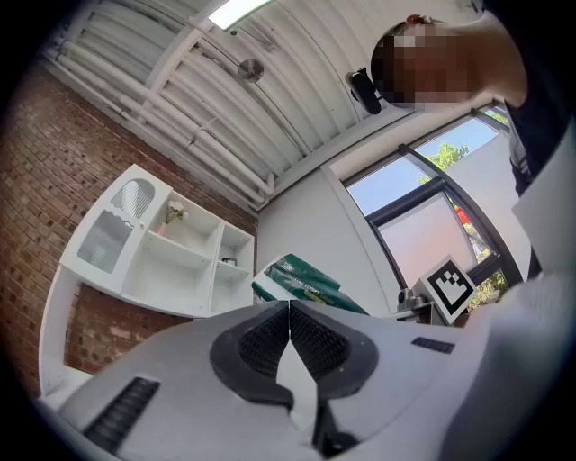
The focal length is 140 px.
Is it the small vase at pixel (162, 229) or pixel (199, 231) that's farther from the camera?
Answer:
pixel (199, 231)
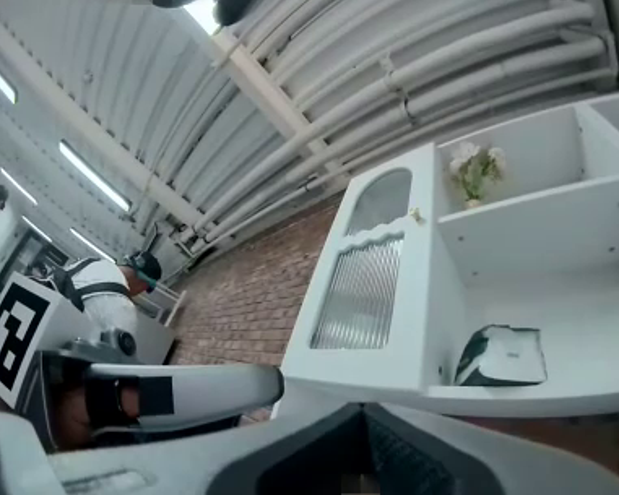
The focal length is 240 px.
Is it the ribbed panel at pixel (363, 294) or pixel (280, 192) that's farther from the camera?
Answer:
pixel (280, 192)
